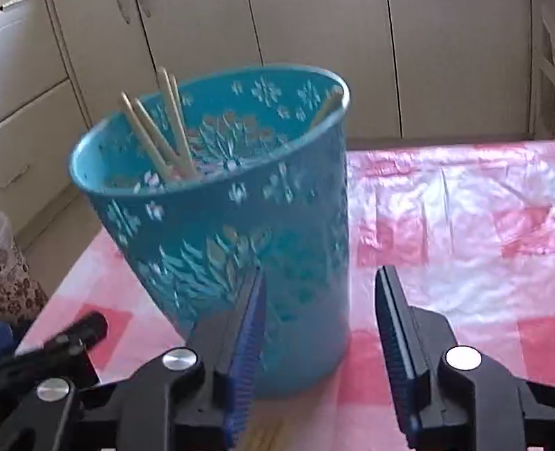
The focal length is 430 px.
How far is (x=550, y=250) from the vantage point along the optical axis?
0.271 metres

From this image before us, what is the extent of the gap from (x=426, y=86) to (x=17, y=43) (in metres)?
1.276

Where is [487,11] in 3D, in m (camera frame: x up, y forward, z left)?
(0.517, 0.850, -0.509)

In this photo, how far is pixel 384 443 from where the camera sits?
0.203 metres

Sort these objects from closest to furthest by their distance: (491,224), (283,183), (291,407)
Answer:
1. (283,183)
2. (291,407)
3. (491,224)

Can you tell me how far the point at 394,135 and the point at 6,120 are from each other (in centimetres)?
119.7

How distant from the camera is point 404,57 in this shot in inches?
39.36

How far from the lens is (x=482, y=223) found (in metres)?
0.315

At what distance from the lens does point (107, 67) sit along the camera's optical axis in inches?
50.57

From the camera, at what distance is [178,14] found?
1102 mm

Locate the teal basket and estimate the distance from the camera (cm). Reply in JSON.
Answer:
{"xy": [226, 210], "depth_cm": 15.0}

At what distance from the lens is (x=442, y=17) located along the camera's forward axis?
900 millimetres

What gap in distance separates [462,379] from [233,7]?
116.6 cm

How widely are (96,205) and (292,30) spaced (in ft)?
3.360

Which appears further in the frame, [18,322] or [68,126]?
[68,126]

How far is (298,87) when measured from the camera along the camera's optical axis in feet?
0.727

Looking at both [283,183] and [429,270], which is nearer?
[283,183]

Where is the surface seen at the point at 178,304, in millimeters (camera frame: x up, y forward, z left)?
(-36, 188, 45)
